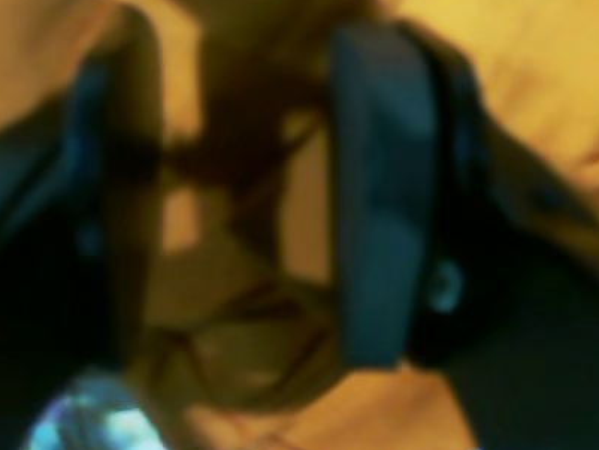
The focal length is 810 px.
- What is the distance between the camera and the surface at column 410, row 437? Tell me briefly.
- Close to 14.8 cm.
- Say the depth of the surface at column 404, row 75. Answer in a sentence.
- I'd say 9.1 cm.
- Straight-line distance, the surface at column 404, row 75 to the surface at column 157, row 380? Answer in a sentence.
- The distance is about 7.6 cm.
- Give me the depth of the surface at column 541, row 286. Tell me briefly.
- Close to 8.3 cm.
